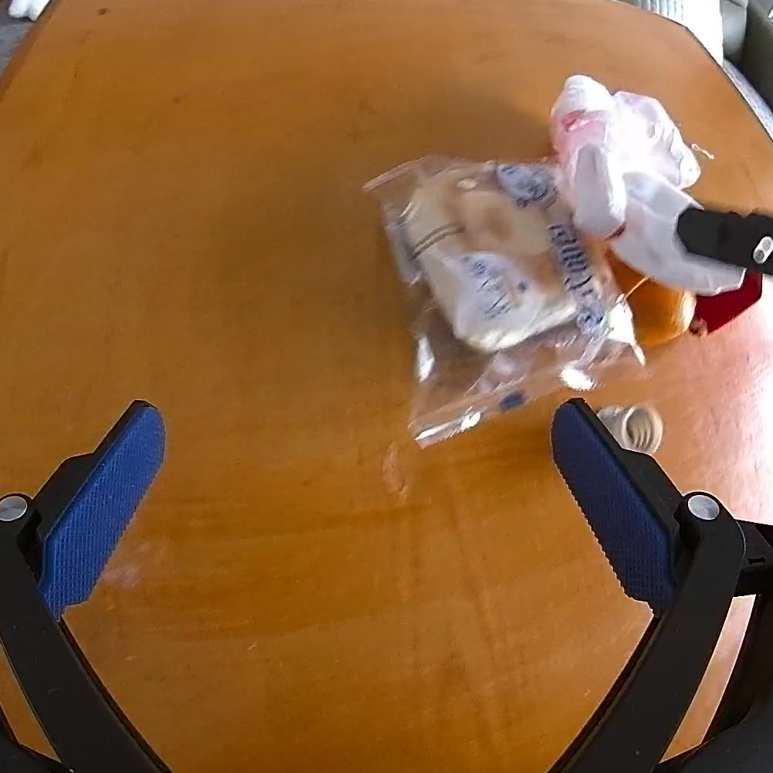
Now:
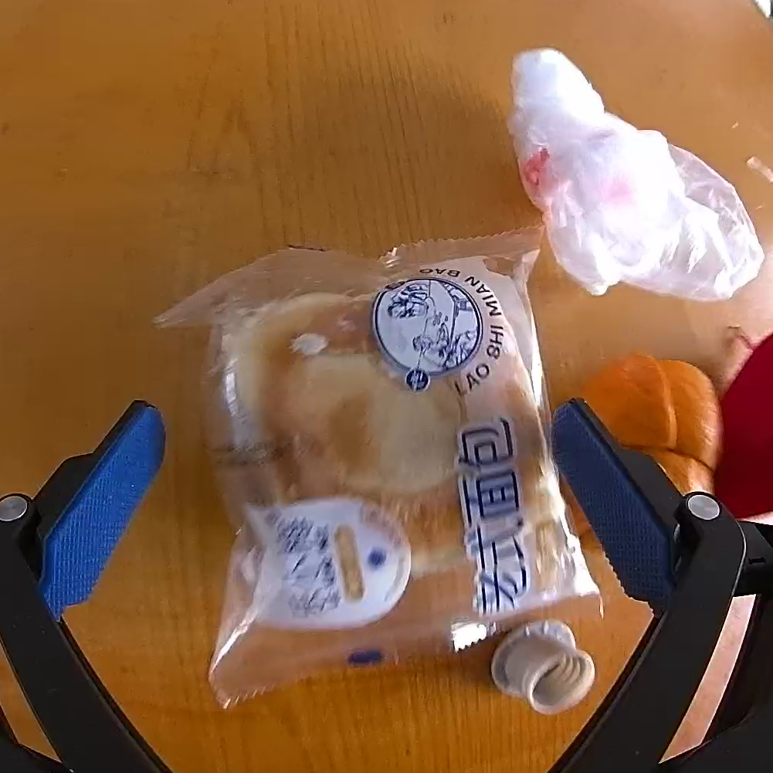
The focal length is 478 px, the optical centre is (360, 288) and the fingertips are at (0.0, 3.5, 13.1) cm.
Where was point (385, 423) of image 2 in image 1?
[513, 220]
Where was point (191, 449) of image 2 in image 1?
[367, 289]
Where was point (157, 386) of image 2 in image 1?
[337, 251]
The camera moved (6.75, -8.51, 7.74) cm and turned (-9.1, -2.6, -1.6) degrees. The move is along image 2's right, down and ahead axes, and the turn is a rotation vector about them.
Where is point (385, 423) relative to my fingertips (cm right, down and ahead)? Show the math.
In image 1: (513, 220)
Lens distortion: small
Without the rotation = (513, 220) rotated by (9.1, 2.6, 1.6) degrees = (546, 143)
Parallax in y = 143 − 423 = -280 px
Pixels from centre = 143 − 288 = -145 px
Depth = (focal length × move down − pixels from centre × move ahead) ÷ parallax = (478 × (-8.51) − (-145) × 7.74) ÷ (-280) = (-4067.78 − (-1122.3)) ÷ (-280) = -2945.48 ÷ (-280) = 10.5 cm
Right of the camera = (x − centre x) × depth ÷ focal length = (385 − 360) × 10.5 ÷ 478 = 0.5 cm
Down from the camera = (y − centre y) × depth ÷ focal length = (423 − 288) × 10.5 ÷ 478 = 3.0 cm
From the fingertips = (right, down, depth) − fingertips = (0.5, 3.0, 10.5) − (0.0, 3.5, 13.1) = (0.5, -0.5, -2.6) cm
Would closing now pinch that exact spot? maybe
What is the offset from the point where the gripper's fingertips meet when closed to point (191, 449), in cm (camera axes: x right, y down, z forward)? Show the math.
In image 1: (367, 289)
Lens distortion: large, but it mostly cancels out here
Without the rotation = (367, 289) rotated by (9.1, 2.6, 1.6) degrees = (390, 213)
Parallax in y = 213 − 449 = -236 px
Pixels from centre = 213 − 288 = -75 px
Depth = (focal length × move down − pixels from centre × move ahead) ÷ parallax = (478 × (-8.51) − (-75) × 7.74) ÷ (-236) = (-4067.78 − (-580.5)) ÷ (-236) = -3487.28 ÷ (-236) = 14.8 cm
Right of the camera ≈ -5.7 cm
Down from the camera ≈ 5.5 cm
From the fingertips = (right, down, depth) − fingertips = (-5.7, 5.5, 14.8) − (0.0, 3.5, 13.1) = (-5.7, 2.0, 1.7) cm
Would closing now pinch that exact spot? no
